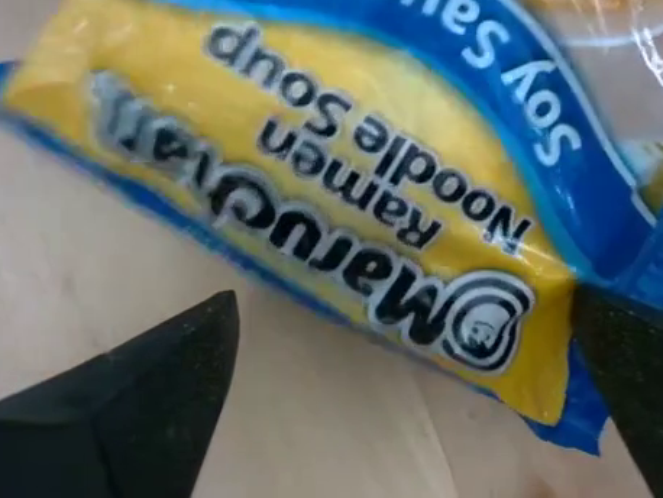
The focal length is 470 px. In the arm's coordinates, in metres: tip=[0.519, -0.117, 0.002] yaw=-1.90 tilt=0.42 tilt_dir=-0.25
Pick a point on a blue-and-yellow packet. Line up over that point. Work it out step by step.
Blue-and-yellow packet: pixel (333, 223)
Going straight down, the gripper lands at: (408, 319)
Error right in the picture ≈ -0.015 m
Error up in the picture ≈ 0.019 m
Picture right, in the arm's axes = (cos(yaw), sin(yaw)) = (cos(-1.90), sin(-1.90)) = (-0.323, -0.946)
Picture up, in the arm's axes = (-sin(yaw), cos(yaw)) = (0.946, -0.323)
Move = error right × picture right + error up × picture up = -0.015 × (-0.323, -0.946) + 0.019 × (0.946, -0.323) = (0.023, 0.008) m
New position = tip + move = (0.519, -0.117) + (0.023, 0.008) = (0.542, -0.109) m
Distance to move = √(0.023² + 0.008²) = 0.024 m
Lined up to begin with (within 0.02 m)? 0.024 ≥ 0.02, so no
